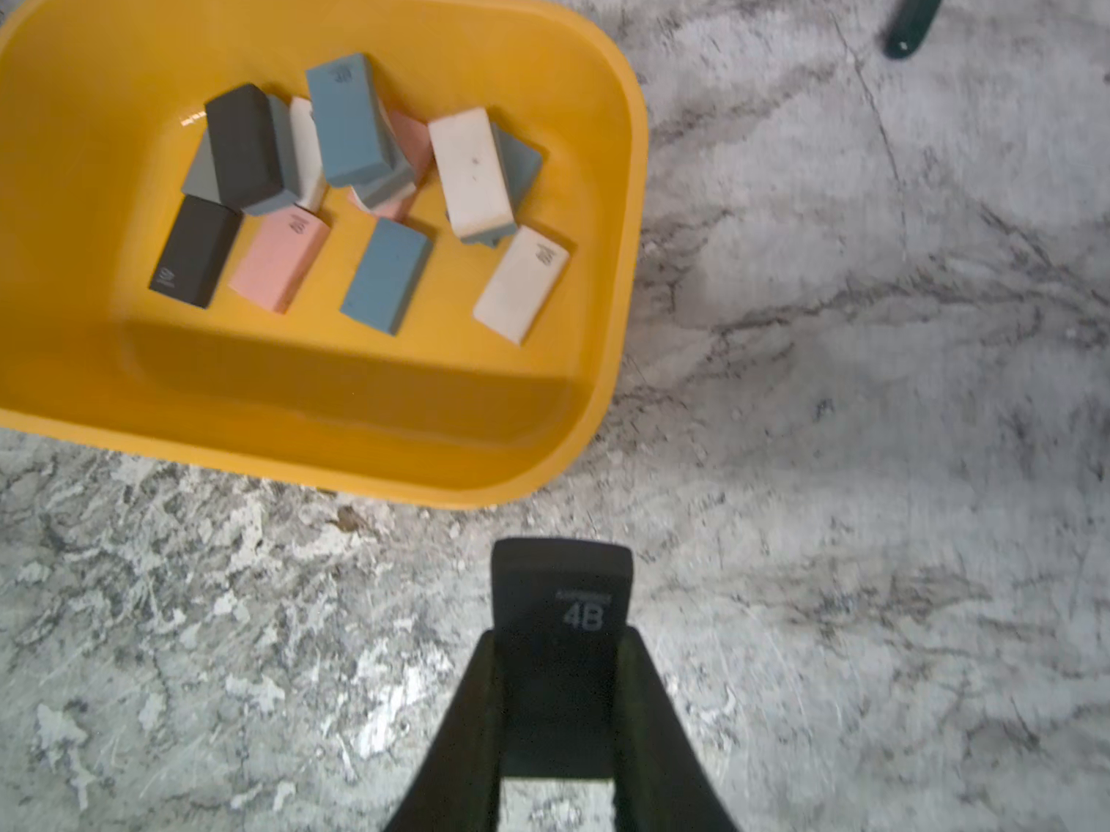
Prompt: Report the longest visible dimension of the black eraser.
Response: 4.4 cm, roughly.

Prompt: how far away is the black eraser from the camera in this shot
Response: Around 8.2 cm.

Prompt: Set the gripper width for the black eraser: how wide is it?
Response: Probably around 2.1 cm.

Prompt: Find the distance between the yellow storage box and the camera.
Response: Somewhere near 16.2 cm.

